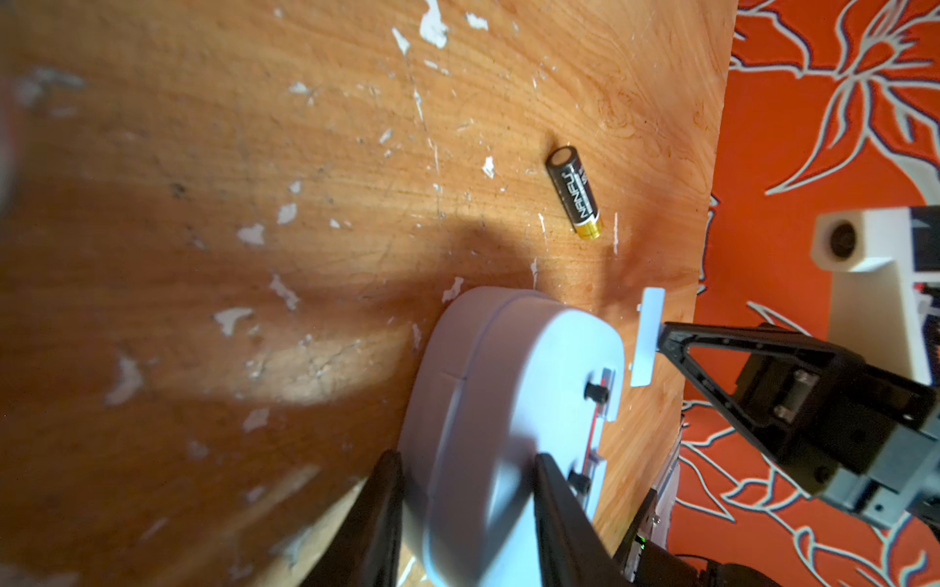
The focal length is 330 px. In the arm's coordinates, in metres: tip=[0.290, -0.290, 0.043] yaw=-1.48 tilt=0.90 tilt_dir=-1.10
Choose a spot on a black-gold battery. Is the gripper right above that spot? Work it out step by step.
Black-gold battery: at (566, 168)
Spot straight below the gripper: (476, 470)
Offset right in the picture ≈ 0.075 m
Offset up in the picture ≈ 0.088 m
Picture right, in the arm's axes = (cos(yaw), sin(yaw)) = (cos(-1.48), sin(-1.48)) = (0.091, -0.996)
Picture up, in the arm's axes = (-sin(yaw), cos(yaw)) = (0.996, 0.091)
Move = offset right · picture right + offset up · picture up = 0.075 · (0.091, -0.996) + 0.088 · (0.996, 0.091) = (0.094, -0.067) m
New position = tip + move = (0.290, -0.290) + (0.094, -0.067) = (0.384, -0.357) m
Distance to move = √(0.094² + (-0.067)²) = 0.115 m
Lined up (within 0.02 m)? 0.115 ≥ 0.02, so no
